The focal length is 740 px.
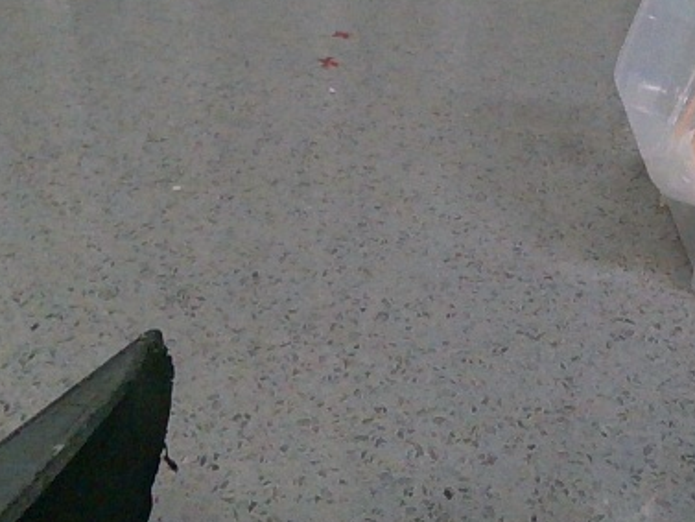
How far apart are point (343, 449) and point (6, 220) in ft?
0.568

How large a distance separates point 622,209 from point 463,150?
81mm

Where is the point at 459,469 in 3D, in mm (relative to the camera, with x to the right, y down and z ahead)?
(31, 57, 204)

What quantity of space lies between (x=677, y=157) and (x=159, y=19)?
36.0cm

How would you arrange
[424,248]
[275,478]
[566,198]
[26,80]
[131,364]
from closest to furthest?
[131,364]
[275,478]
[424,248]
[566,198]
[26,80]

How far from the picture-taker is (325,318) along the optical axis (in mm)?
252

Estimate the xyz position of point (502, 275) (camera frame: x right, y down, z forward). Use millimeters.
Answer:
(58, 5, 271)

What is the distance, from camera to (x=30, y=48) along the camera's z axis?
43.9 cm

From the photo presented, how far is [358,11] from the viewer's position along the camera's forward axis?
1.671 feet

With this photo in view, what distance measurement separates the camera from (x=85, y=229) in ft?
0.962

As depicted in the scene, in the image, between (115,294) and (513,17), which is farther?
(513,17)

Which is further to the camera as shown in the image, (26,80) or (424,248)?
(26,80)

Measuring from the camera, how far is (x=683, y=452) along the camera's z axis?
0.679 feet

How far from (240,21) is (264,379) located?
32.7cm

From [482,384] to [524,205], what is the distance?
10.8cm

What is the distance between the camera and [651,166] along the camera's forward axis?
0.832 feet

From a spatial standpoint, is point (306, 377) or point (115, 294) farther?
point (115, 294)

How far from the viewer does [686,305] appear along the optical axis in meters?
0.258

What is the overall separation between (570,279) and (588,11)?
334 mm

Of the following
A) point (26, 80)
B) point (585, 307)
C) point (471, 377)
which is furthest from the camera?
point (26, 80)

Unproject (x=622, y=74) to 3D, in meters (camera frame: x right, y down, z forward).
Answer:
(0.108, -0.073, 0.278)

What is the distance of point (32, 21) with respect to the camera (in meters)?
0.477

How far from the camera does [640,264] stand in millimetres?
276
